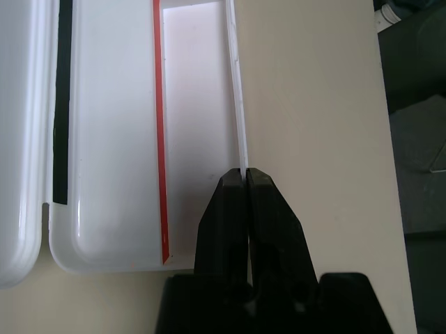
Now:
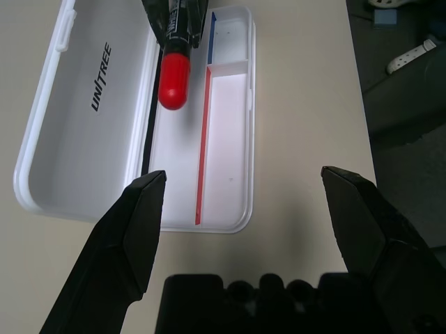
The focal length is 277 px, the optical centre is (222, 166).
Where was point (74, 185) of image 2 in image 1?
out of view
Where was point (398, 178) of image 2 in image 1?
hidden
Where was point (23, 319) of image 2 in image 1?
out of view
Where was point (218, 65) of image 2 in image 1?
out of view
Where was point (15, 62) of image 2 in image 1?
out of view
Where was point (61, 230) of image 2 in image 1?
out of view
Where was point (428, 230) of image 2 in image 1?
hidden
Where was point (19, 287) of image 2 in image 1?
out of view
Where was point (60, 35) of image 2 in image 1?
out of view
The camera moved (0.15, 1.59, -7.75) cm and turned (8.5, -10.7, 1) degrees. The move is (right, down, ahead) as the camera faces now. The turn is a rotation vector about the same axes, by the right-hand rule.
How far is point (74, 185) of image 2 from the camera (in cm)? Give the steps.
Match in image 1: out of view, so can't triangulate
Depth by eye ≈ 16.1 cm
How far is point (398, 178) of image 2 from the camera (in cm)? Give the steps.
Match in image 1: hidden, so can't triangulate
Depth by eye ≈ 86.0 cm
